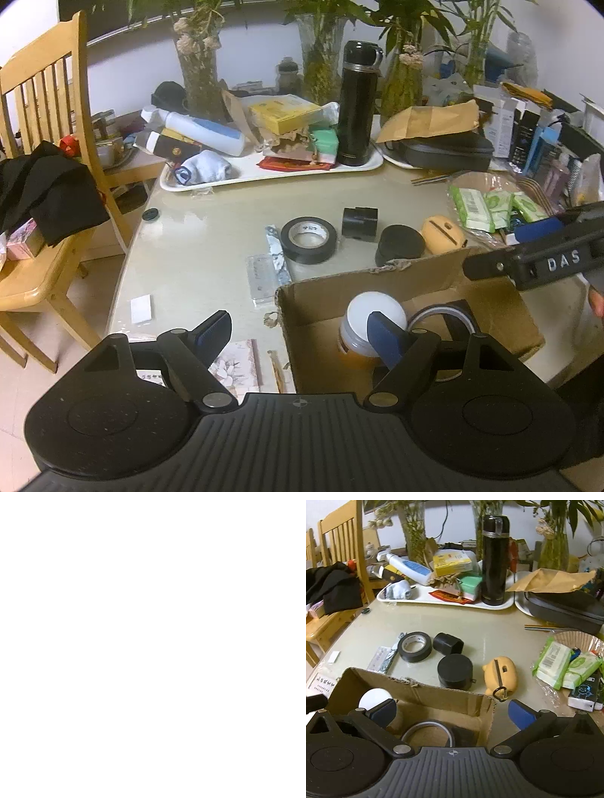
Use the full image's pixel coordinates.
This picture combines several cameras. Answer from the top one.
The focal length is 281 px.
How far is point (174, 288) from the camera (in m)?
0.319
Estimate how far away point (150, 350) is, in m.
0.080
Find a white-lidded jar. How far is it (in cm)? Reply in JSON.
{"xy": [368, 301], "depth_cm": 23.0}
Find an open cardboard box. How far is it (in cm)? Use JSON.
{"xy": [415, 282], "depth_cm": 27.8}
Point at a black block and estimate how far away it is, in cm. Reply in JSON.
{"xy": [360, 223], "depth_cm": 35.1}
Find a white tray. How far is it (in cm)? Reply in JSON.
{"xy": [264, 172], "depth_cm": 48.9}
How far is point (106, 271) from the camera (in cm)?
90.6
